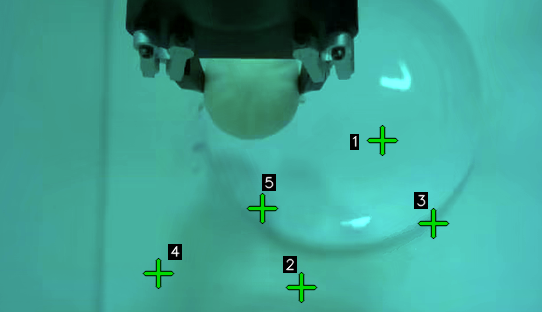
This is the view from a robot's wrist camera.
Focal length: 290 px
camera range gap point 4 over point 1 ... 69 mm.
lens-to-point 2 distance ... 374 mm.
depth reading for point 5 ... 378 mm.
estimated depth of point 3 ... 341 mm.
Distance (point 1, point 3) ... 113 mm.
